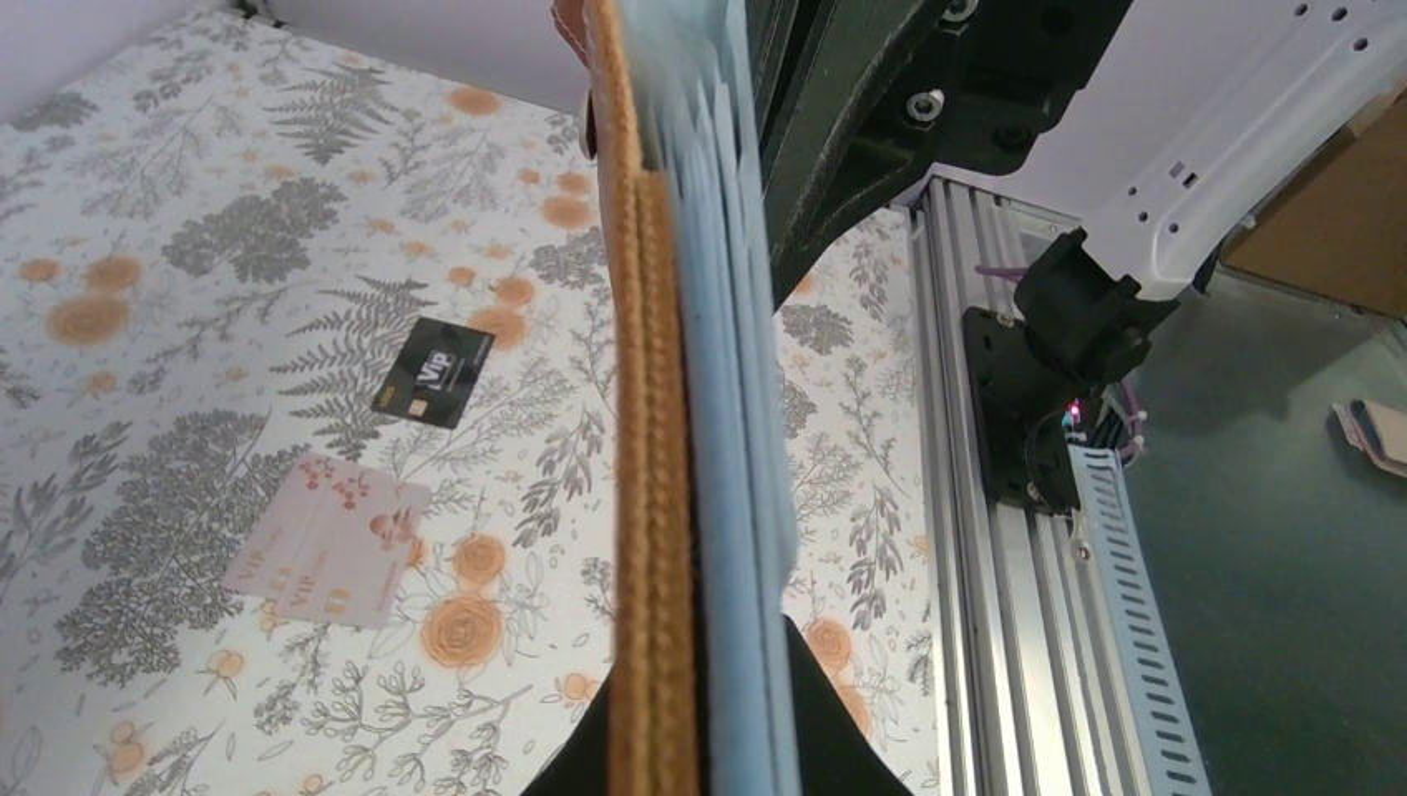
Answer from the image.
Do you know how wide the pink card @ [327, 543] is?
5.5 cm.
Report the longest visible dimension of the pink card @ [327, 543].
8.5 cm.
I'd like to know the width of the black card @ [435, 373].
5.4 cm.
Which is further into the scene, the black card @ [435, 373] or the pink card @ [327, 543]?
The black card.
